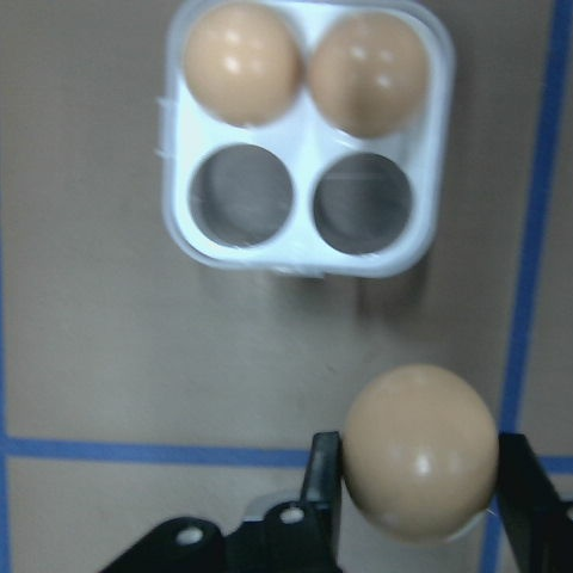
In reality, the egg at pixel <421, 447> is 1.6 inches wide.
